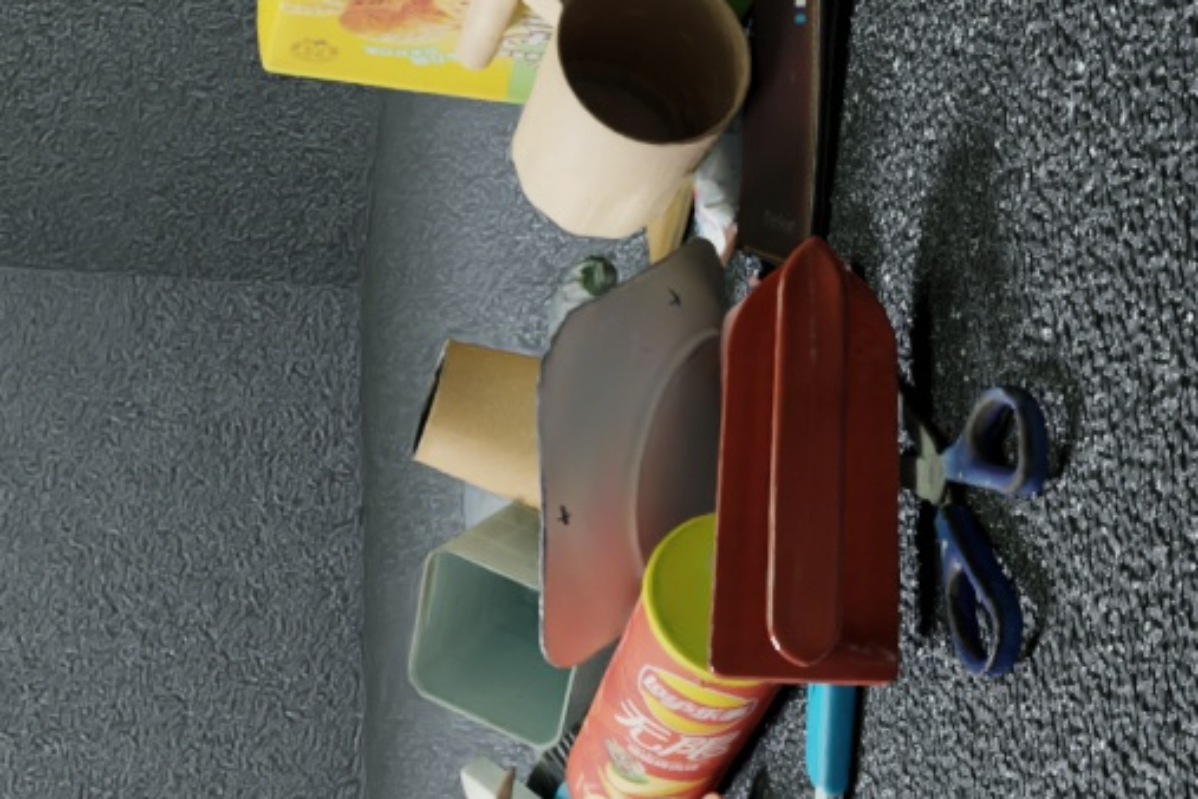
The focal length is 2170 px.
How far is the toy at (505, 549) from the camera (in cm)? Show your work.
Opposite edges: (568, 274), (559, 747)
Real size ≈ 26.5 cm
Size in the image = sqrt((568 - 559)^2 + (747 - 274)^2) = 473 px
Depth = focal length * real size / size in the image = 2170 * 26.5 / 473 = 121.6 cm
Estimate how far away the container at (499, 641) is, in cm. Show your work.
Opposite edges: (520, 503), (520, 742)
Real size ≈ 12.2 cm
Size in the image = 742 - 503 = 239 px
Depth = focal length * real size / size in the image = 2170 * 12.2 / 239 = 110.8 cm
